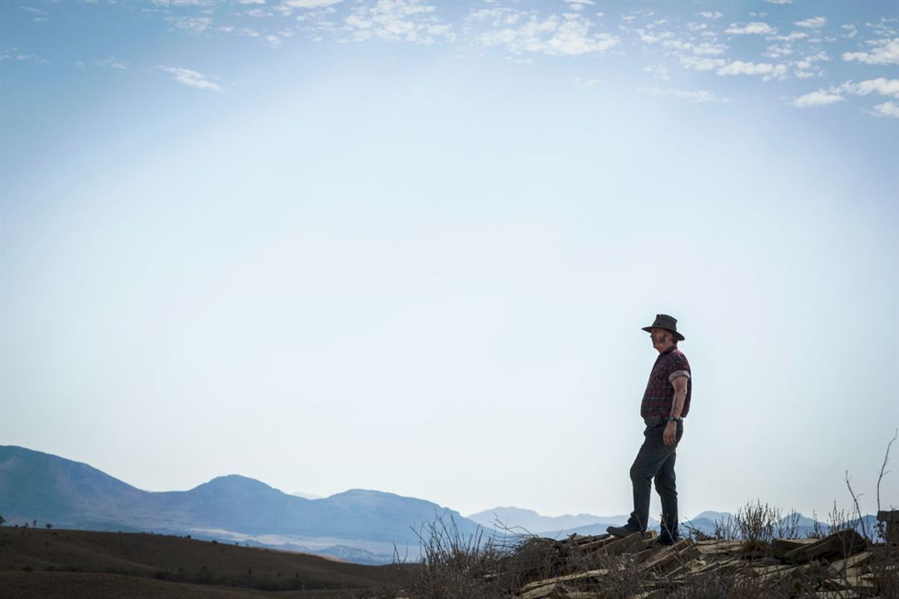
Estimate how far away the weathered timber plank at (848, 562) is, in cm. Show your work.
Edge pixels: (830, 569), (870, 555)
Real size: about 41.6 cm
Apparent size = sqrt((870 - 830)^2 + (569 - 555)^2) = 42 px
Focal length: about 930 px
Depth = focal length * real size / apparent size = 930 * 41.6 / 42 = 921.1 cm
